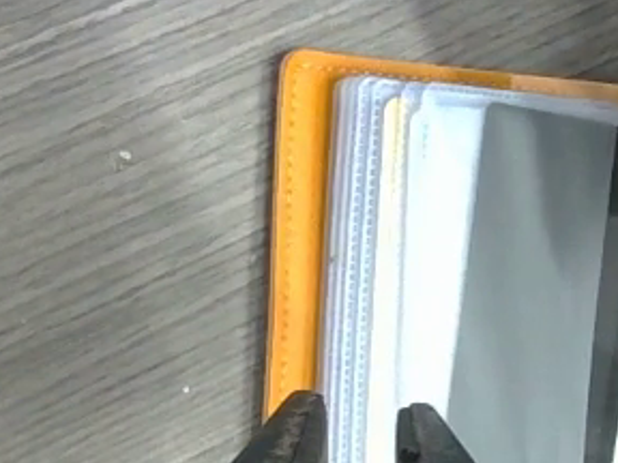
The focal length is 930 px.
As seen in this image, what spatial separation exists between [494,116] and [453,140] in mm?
12

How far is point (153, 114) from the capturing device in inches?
7.90

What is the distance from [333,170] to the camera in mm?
202

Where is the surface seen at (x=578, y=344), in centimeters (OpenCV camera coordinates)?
(6.4, 2.7, 21.5)

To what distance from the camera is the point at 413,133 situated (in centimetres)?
19.5

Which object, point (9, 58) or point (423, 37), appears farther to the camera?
point (423, 37)

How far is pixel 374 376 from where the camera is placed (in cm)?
20.0

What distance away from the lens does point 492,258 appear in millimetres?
203

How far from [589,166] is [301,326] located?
76mm

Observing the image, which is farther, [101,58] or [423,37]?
[423,37]

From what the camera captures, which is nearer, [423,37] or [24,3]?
[24,3]

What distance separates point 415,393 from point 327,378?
20 mm

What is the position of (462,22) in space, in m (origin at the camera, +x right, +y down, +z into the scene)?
(0.036, -0.049, 0.220)

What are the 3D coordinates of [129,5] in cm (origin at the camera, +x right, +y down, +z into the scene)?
(-3.6, -4.6, 19.8)

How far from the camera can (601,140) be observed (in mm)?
214

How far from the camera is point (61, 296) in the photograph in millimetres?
198

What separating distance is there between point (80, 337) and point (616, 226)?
0.125 meters

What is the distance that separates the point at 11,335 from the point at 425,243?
8.9cm

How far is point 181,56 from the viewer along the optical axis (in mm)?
202

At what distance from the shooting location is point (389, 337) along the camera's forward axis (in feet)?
0.654

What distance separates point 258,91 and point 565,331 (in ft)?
0.293
